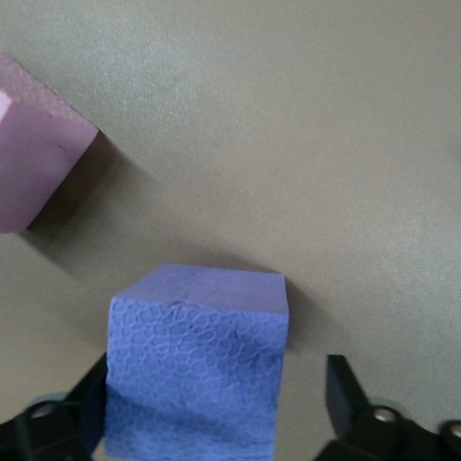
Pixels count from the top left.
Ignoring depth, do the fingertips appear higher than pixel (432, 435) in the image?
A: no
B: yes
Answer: B
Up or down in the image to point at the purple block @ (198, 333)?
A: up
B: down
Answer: A
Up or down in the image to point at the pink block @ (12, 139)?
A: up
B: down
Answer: A
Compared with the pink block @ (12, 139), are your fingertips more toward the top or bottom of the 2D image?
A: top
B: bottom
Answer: B
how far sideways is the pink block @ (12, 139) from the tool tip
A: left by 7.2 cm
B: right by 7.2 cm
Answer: A
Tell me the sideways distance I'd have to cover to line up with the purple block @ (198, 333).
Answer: left by 0.6 cm
